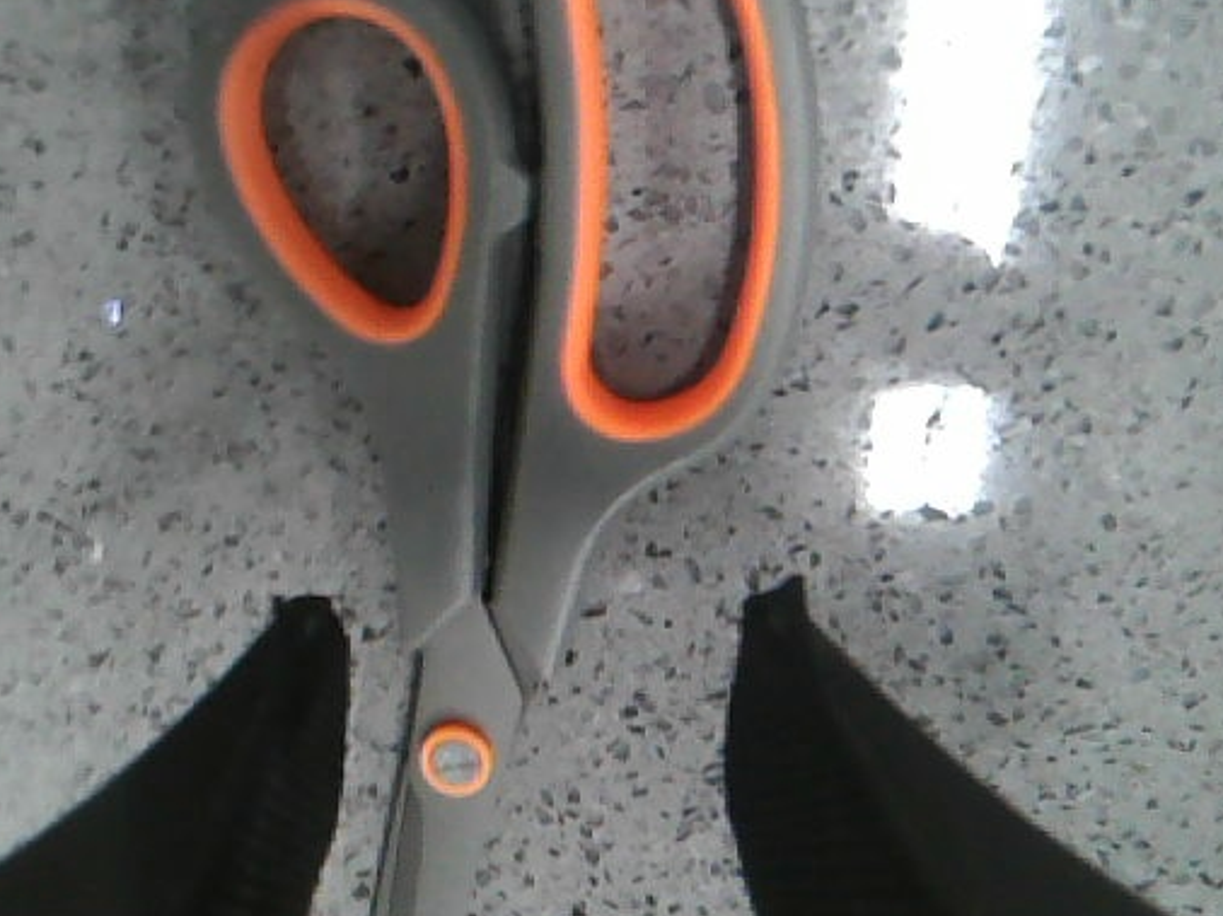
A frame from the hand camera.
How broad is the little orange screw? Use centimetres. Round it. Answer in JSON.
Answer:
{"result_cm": 1}
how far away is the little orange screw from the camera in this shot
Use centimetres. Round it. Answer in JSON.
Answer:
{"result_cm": 17}
